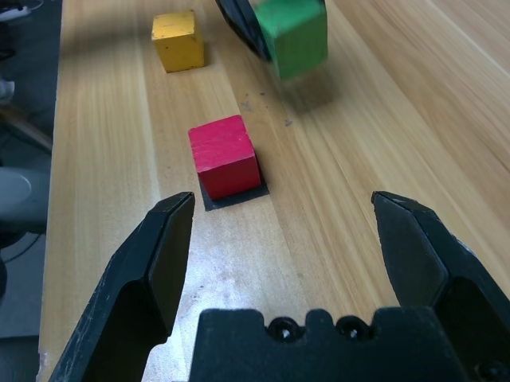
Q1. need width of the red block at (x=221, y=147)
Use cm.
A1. 4 cm

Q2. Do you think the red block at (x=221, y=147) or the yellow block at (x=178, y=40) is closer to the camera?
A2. the red block

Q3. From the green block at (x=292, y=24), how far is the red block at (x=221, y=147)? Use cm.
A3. 9 cm

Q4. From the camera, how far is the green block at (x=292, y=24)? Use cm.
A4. 20 cm

